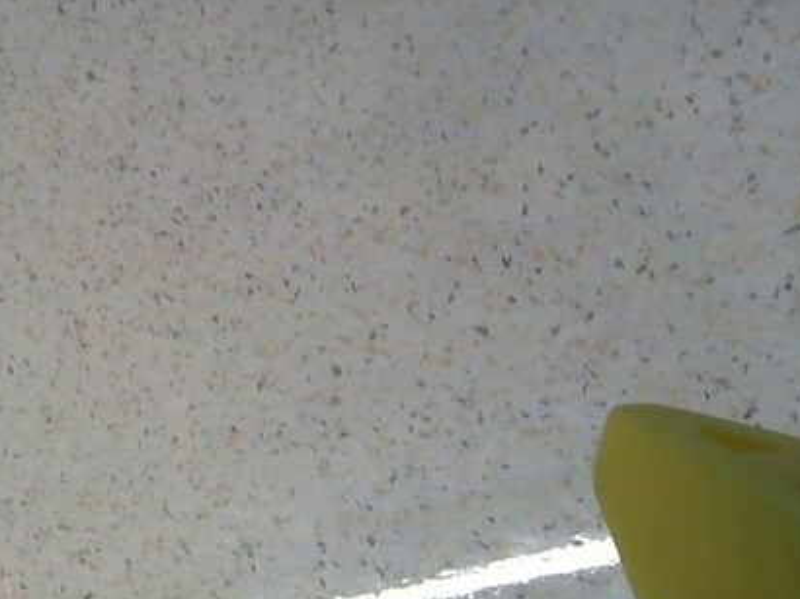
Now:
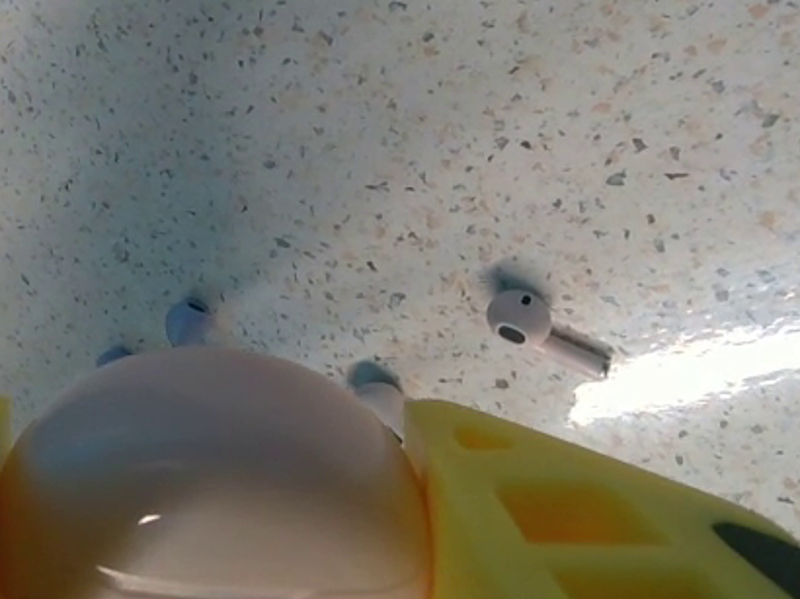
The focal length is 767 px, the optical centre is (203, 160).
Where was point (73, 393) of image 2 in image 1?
moved
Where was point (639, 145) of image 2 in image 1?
out of view
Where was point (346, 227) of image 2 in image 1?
out of view
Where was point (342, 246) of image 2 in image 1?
out of view
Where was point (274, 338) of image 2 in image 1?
out of view
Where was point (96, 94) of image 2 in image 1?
out of view
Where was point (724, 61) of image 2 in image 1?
[20, 243]
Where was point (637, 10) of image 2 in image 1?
out of view
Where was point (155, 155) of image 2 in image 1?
out of view
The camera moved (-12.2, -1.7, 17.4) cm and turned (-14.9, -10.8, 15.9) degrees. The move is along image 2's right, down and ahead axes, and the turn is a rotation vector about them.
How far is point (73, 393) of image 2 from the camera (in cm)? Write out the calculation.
Match in image 1: it moved, so can't triangulate
Estimated depth ~ 8.3 cm
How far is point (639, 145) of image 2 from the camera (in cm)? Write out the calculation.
Match in image 1: out of view, so can't triangulate
Estimated depth ~ 17.1 cm
